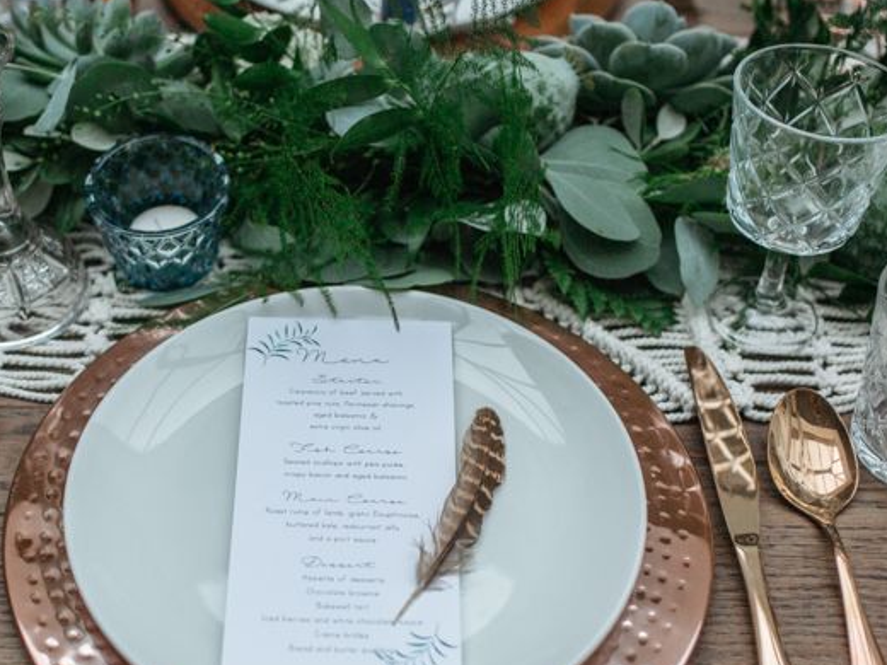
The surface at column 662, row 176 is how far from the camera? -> 40.9 inches
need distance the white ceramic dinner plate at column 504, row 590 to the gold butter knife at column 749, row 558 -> 4.6 inches
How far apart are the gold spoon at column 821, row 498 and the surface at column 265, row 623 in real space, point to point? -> 10.9 inches
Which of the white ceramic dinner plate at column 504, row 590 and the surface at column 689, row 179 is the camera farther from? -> the surface at column 689, row 179
